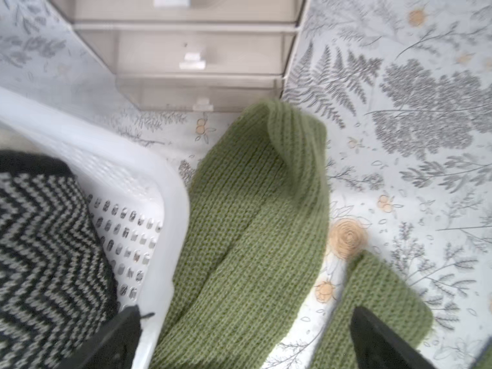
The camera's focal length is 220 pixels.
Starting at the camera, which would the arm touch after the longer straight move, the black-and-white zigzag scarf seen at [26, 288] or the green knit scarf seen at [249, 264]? the green knit scarf
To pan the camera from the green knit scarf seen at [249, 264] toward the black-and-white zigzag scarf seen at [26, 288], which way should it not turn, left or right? right
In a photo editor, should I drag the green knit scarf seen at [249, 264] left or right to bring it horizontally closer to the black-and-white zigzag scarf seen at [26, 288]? left
